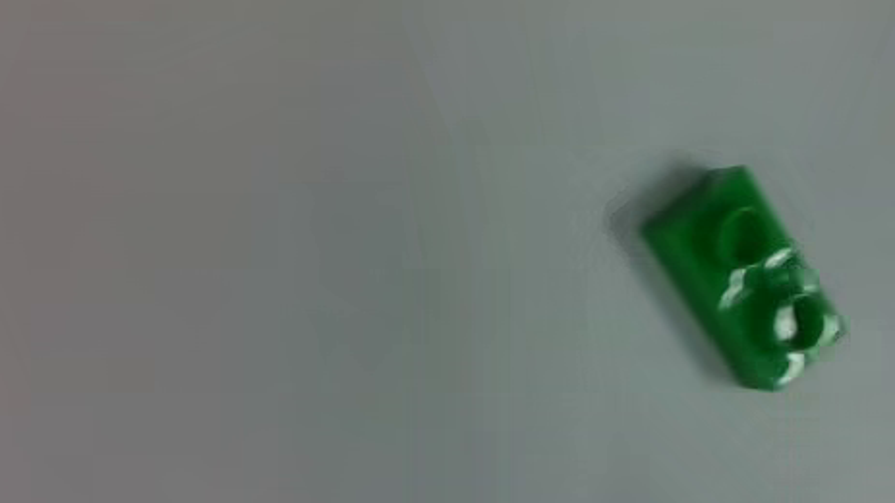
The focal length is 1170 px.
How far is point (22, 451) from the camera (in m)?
0.150
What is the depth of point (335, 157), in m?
0.159
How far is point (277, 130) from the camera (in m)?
0.156
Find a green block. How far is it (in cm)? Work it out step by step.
Position in the image: (733, 264)
Edges: (688, 192), (803, 369)
Span in pixels = sqrt((803 - 688)^2 + (369 - 192)^2) = 211 px
True span: about 3.1 cm
Depth = focal length * true span / span in pixels = 1170 * 3.1 / 211 = 17.2 cm
